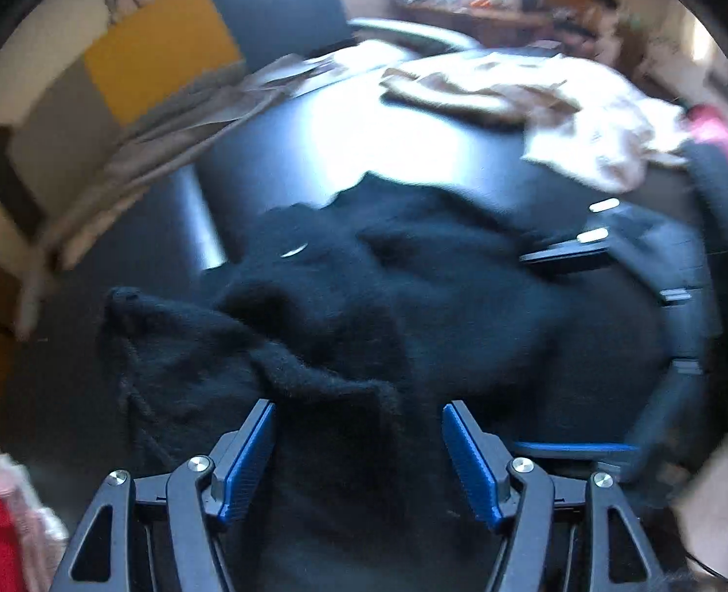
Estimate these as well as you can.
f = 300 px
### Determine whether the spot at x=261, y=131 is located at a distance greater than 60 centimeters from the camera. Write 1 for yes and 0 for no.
0

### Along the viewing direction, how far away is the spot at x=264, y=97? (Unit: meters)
Roughly 0.534 meters.

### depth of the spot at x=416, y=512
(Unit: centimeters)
It's about 11.3 centimeters away.

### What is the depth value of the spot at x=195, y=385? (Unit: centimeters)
Approximately 12.5 centimeters.

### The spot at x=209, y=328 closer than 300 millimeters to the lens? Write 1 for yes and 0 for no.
1

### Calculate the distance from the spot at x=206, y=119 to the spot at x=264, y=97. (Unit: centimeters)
Approximately 14.8 centimeters.

